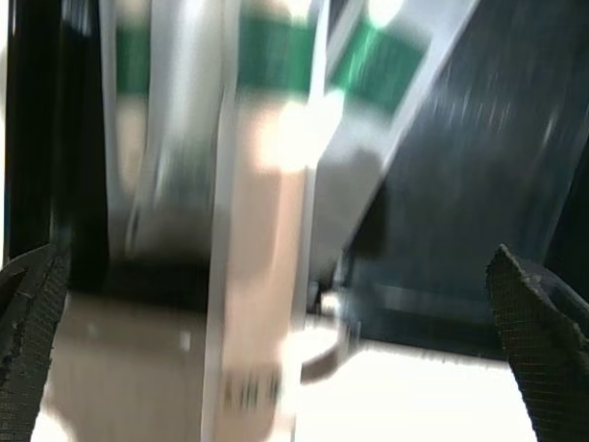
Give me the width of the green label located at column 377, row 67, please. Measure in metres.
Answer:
0.025
